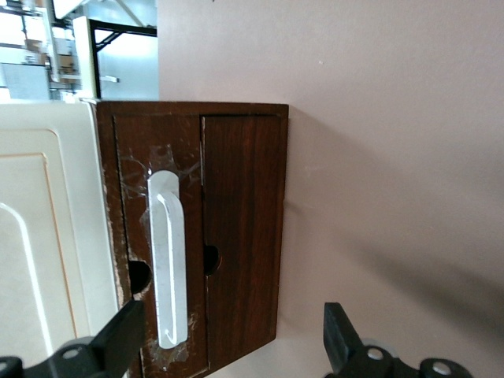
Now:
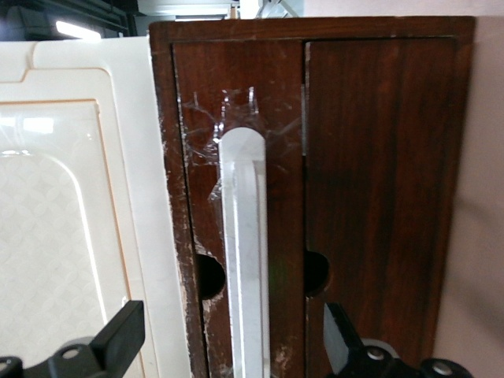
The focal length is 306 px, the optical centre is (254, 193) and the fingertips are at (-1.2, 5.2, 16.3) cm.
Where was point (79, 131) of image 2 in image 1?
[27, 178]
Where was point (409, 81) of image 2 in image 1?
[258, 139]
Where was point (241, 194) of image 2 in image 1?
[173, 215]
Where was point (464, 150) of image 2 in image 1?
[287, 175]
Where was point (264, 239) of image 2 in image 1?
[186, 242]
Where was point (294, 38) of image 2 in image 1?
[195, 114]
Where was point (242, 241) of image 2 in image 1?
[175, 245]
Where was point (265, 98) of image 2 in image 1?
[177, 150]
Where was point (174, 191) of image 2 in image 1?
[114, 218]
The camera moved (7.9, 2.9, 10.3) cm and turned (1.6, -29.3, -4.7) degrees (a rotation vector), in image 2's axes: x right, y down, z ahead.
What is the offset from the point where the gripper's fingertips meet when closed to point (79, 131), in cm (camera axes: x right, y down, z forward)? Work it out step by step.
In image 1: (27, 178)
Lens distortion: small
Without the rotation = (27, 178) rotated by (-1.6, 29.3, 4.7) degrees = (216, 179)
Parallax in x = 216 - 79 = 137 px
Pixels from centre = 216 - 254 = -38 px
Depth = (focal length * move right - pixels from centre * move ahead) / parallax = (306 * 7.9 - (-38) * 10.3) / 137 = (2417.4 - (-391.4)) / 137 = 2808.8 / 137 = 20.5 cm
Right of the camera = (x - centre x) * depth / focal length = (79 - 254) * 20.5 / 306 = -11.7 cm
Down from the camera = (y - centre y) * depth / focal length = (131 - 193) * 20.5 / 306 = -4.2 cm
From the fingertips = (right, down, depth) - fingertips = (-11.7, -4.2, 20.5) - (-1.2, 5.2, 16.3) = (-10.5, -9.4, 4.2) cm
Would the fingertips close on that exact spot? no
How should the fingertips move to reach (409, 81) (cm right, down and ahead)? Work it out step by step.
In image 1: (258, 139)
Lens distortion: small
Without the rotation = (258, 139) rotated by (-1.6, 29.3, 4.7) degrees = (436, 148)
Parallax in y = 148 - 81 = 67 px
Pixels from centre = 148 - 193 = -45 px
Depth = (focal length * move down - pixels from centre * move ahead) / parallax = (306 * 2.9 - (-45) * 10.3) / 67 = (887.4 - (-463.5)) / 67 = 1350.9 / 67 = 20.2 cm
Right of the camera = (x - centre x) * depth / focal length = (409 - 254) * 20.2 / 306 = 10.2 cm
Down from the camera = (y - centre y) * depth / focal length = (81 - 193) * 20.2 / 306 = -7.4 cm
From the fingertips = (right, down, depth) - fingertips = (10.2, -7.4, 20.2) - (-1.2, 5.2, 16.3) = (11.4, -12.6, 3.9) cm
Would the fingertips close on that exact spot? no
